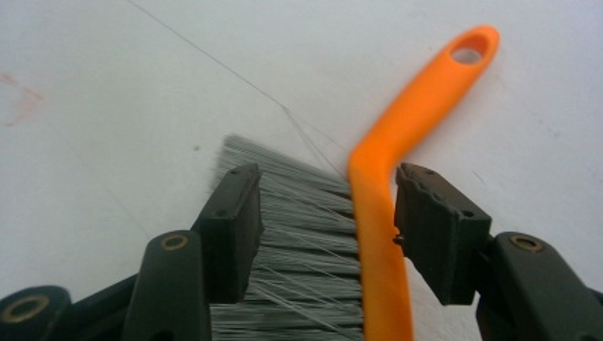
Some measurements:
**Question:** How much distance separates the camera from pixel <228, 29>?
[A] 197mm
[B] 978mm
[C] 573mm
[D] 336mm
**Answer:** [A]

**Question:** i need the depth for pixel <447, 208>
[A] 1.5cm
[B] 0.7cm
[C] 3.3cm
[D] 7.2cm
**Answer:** [D]

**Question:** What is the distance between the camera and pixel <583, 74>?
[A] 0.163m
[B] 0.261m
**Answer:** [A]

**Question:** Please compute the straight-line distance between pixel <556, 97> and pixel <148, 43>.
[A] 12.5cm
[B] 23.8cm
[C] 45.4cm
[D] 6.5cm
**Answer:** [B]

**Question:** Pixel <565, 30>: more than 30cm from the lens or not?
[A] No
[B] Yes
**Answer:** [A]

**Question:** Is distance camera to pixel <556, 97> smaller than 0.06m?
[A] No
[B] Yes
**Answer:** [A]

